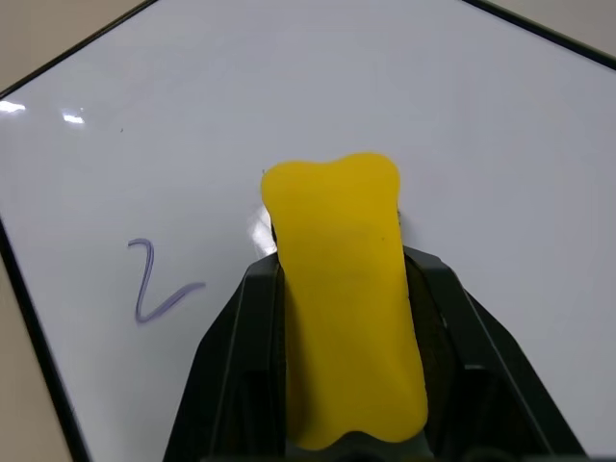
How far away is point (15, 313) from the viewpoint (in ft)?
0.398

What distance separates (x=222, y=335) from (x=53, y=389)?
75mm

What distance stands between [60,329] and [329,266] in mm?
90

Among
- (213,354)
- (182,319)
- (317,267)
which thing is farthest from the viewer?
(182,319)

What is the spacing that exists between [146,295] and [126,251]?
1.8 centimetres

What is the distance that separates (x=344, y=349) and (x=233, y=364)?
26 millimetres

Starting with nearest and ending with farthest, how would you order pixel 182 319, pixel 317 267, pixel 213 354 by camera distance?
1. pixel 213 354
2. pixel 317 267
3. pixel 182 319

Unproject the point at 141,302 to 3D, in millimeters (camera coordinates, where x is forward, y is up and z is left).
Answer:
(117, -22, 50)

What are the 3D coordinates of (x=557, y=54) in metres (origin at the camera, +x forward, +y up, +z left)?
(0.132, 0.062, -0.089)

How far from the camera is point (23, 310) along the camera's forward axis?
0.121 m

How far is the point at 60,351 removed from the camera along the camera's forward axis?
113 mm

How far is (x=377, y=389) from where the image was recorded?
0.247 feet

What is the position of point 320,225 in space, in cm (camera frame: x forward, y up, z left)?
(8.9, 0.1, -0.4)

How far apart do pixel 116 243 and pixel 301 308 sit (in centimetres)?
7.8

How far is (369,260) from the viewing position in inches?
3.32

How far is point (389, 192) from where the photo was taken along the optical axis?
0.093 meters

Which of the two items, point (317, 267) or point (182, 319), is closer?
point (317, 267)

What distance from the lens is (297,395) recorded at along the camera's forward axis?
0.079 meters

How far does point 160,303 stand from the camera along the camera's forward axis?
0.116 meters

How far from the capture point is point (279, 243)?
89 mm

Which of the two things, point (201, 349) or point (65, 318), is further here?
point (65, 318)

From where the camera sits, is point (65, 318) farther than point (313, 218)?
Yes
